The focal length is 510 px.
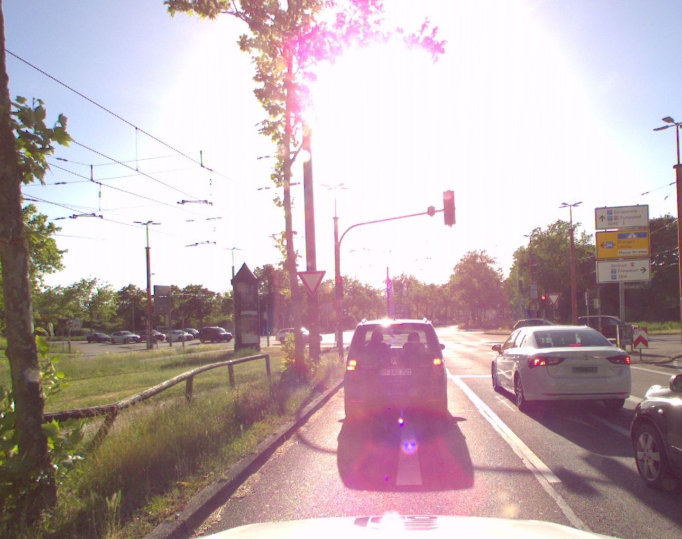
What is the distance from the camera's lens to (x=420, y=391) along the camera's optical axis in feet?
25.7

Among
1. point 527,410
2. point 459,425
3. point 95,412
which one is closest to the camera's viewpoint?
point 95,412

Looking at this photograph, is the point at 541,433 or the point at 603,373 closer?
the point at 541,433

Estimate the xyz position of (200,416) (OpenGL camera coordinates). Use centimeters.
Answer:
(-194, -203, -720)

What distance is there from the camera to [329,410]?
9.25m

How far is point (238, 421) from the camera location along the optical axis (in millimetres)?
7078

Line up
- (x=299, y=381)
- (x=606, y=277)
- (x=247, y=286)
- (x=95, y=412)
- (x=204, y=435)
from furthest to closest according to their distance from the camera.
(x=247, y=286)
(x=606, y=277)
(x=299, y=381)
(x=204, y=435)
(x=95, y=412)

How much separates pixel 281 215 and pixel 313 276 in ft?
8.23

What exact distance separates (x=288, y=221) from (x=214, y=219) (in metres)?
11.2

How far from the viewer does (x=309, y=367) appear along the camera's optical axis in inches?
506

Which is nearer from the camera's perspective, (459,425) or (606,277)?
(459,425)

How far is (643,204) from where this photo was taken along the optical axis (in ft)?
69.3

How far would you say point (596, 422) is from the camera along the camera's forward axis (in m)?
7.12

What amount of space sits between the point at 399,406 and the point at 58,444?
5.49 meters

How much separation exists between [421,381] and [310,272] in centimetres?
752

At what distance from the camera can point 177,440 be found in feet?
19.0

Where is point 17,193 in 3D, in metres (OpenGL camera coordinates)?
(-2.28, 0.51, -3.96)

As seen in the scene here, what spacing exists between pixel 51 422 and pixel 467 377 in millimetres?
11529

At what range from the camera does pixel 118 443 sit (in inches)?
226

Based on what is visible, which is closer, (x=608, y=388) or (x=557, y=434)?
(x=557, y=434)

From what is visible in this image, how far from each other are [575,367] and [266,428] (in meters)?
4.87

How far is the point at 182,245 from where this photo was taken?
2380 centimetres

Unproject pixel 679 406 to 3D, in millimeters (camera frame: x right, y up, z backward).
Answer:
(2798, -1110, -3904)
